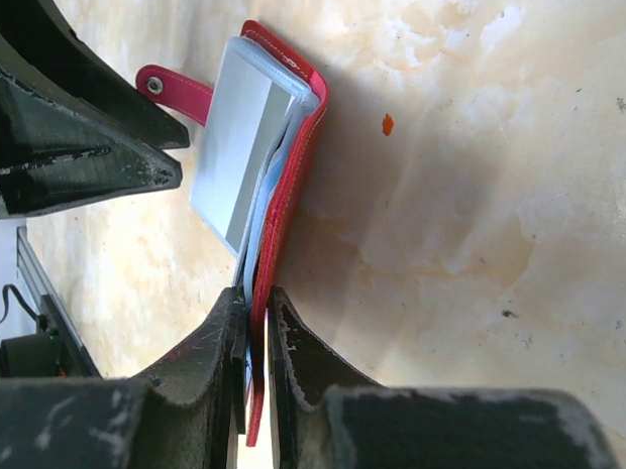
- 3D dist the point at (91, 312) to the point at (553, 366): 428 millimeters
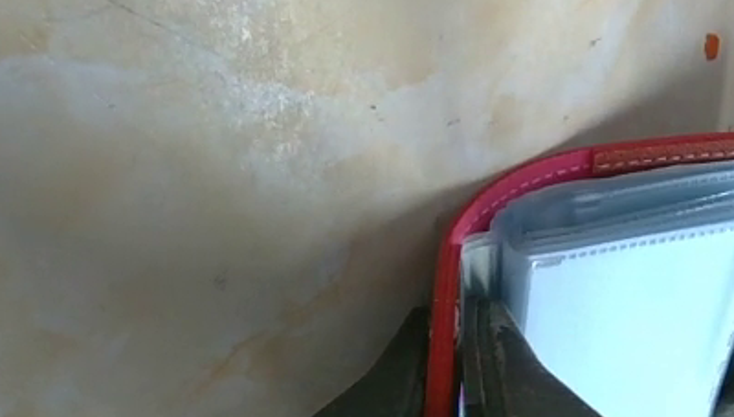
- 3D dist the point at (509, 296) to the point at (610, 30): 55 millimeters
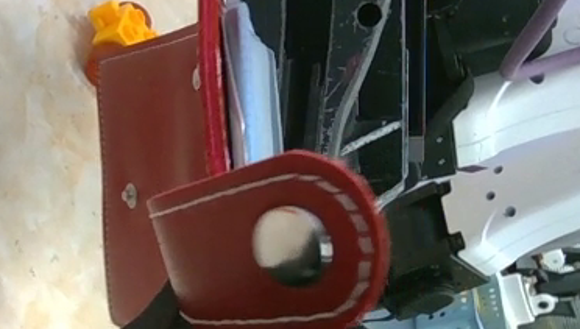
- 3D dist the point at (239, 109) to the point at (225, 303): 38 millimeters
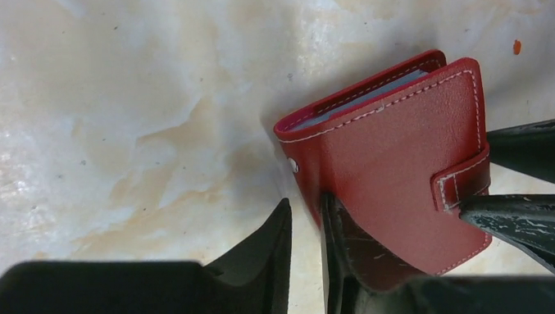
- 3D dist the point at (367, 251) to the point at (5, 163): 115 millimeters
